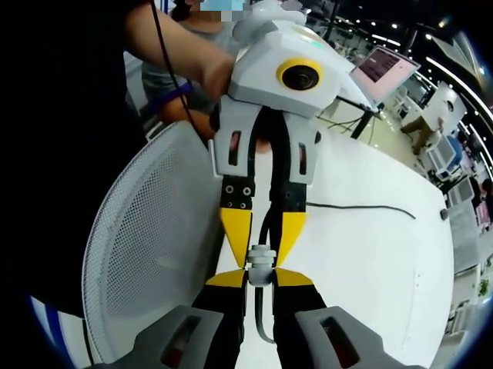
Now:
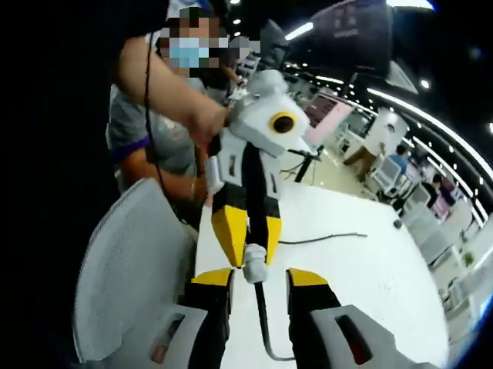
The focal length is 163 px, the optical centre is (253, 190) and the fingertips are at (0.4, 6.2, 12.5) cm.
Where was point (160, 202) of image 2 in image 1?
[190, 147]
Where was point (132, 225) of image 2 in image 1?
[152, 183]
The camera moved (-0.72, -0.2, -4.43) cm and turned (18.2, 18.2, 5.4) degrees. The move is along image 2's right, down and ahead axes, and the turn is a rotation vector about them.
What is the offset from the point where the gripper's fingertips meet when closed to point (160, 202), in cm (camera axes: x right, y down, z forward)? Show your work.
Same point in image 1: (190, 147)
Lens distortion: too large to triangulate
Estimated depth ~ 26.5 cm
Right of the camera ~ -17.2 cm
Down from the camera ~ 2.1 cm
Offset = (right, down, depth) - fingertips = (-17.2, 2.1, 26.5) - (0.4, 6.2, 12.5) = (-17.6, -4.1, 14.0) cm
Between the fingers? no
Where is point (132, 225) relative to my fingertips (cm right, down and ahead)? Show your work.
Same point in image 1: (152, 183)
Lens distortion: too large to triangulate
Estimated depth ~ 19.6 cm
Right of the camera ~ -18.6 cm
Down from the camera ~ 5.3 cm
Offset = (right, down, depth) - fingertips = (-18.6, 5.3, 19.6) - (0.4, 6.2, 12.5) = (-19.0, -0.9, 7.1) cm
Between the fingers? no
